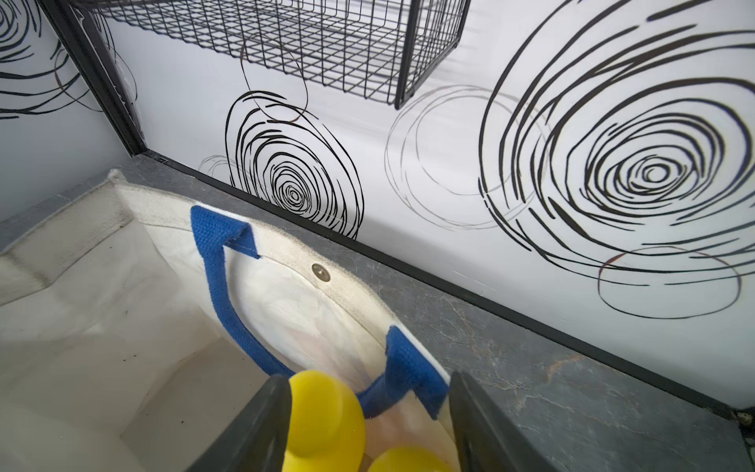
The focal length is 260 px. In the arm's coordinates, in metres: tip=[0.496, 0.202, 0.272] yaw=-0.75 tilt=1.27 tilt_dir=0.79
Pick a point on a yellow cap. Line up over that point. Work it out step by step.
Yellow cap: at (326, 430)
Where the gripper would land: (364, 411)
Gap right in the picture ≈ -0.014 m
Gap up in the picture ≈ -0.009 m
Picture right, in the arm's axes = (cos(yaw), sin(yaw)) = (cos(-0.75), sin(-0.75)) = (0.732, -0.682)
Picture up, in the arm's axes = (-sin(yaw), cos(yaw)) = (0.682, 0.732)
Move = gap right · picture right + gap up · picture up = -0.014 · (0.732, -0.682) + (-0.009) · (0.682, 0.732) = (-0.016, 0.003) m
Goal = tip + move = (0.496, 0.202) + (-0.016, 0.003) = (0.480, 0.205) m
Length of the move = √((-0.016)² + 0.003²) = 0.016 m
Lined up before moving (within 0.02 m)? 0.016 < 0.02, so yes
